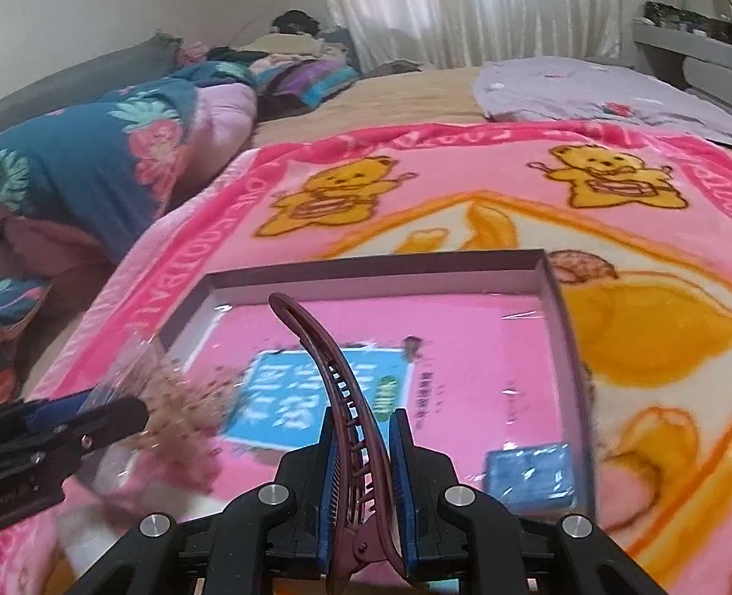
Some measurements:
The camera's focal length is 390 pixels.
Which one is farther, camera-wise: the small blue packet at <531, 469> or the box at <550, 284>?
As for the small blue packet at <531, 469> and the box at <550, 284>, the farther away is the box.
Estimate the depth separation of the surface at <488, 186> relative to the dark maroon hair clip at <330, 372>. (Unit: millimetres)
Measured from the camera, the surface at <488, 186> sits behind the dark maroon hair clip at <330, 372> by 319 mm.
Need to know the nearer one: the surface at <410, 51> or the surface at <84, 114>.
When the surface at <410, 51> and the surface at <84, 114> are compared by distance to the camera, the closer is the surface at <84, 114>.
Camera distance of the surface at <345, 24>, in millimetres?
From where the picture was taken, the surface at <345, 24> is about 2165 mm away.
Is the camera closer to the surface at <592, 296> than to the surface at <462, 11>?
Yes
